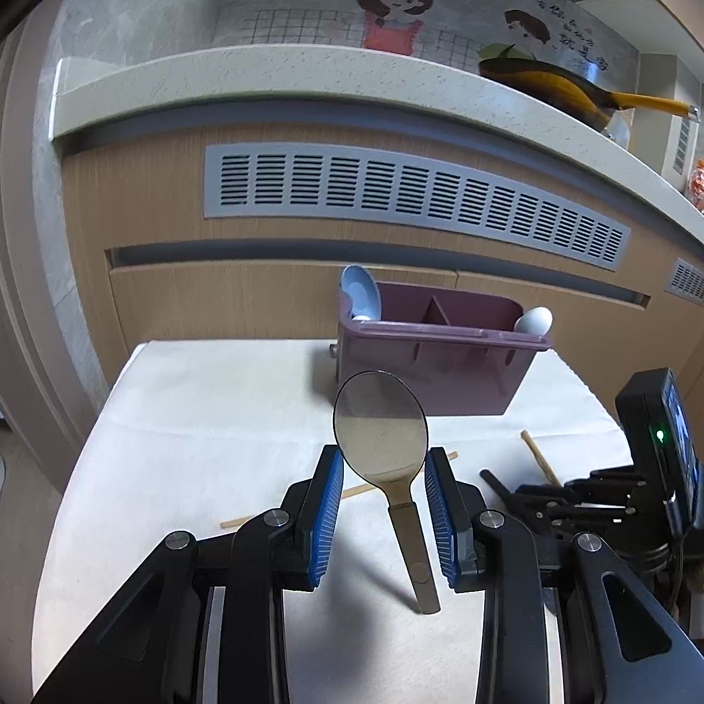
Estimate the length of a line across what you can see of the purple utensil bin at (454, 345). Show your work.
Physical span ≈ 12.5 cm
Edges: (433, 415), (448, 289)
Apparent span = √((448 - 433)² + (415 - 289)²) = 127 px
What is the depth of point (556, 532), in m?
0.165
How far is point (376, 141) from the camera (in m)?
0.278
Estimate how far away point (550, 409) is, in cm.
35.8
